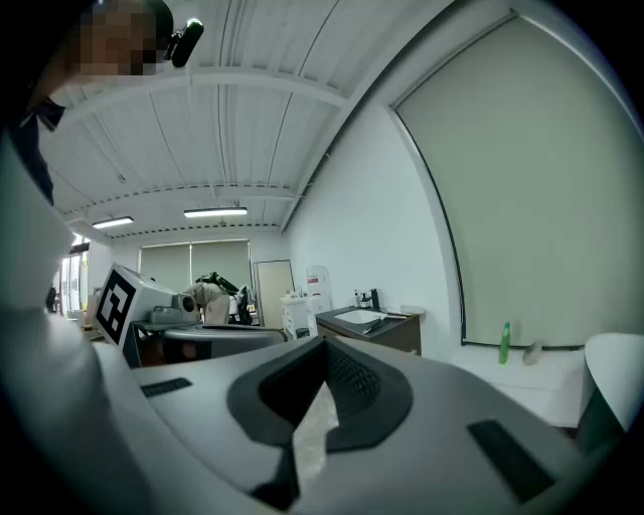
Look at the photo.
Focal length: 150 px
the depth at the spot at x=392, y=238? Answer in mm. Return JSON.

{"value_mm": 1159}

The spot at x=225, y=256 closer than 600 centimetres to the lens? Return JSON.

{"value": true}

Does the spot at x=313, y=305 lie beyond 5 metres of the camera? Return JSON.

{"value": false}

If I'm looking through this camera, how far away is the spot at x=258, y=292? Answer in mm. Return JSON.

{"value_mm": 3764}

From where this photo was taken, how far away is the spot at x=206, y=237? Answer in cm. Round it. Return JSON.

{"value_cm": 390}

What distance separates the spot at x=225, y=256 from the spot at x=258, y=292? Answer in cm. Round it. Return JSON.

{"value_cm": 156}

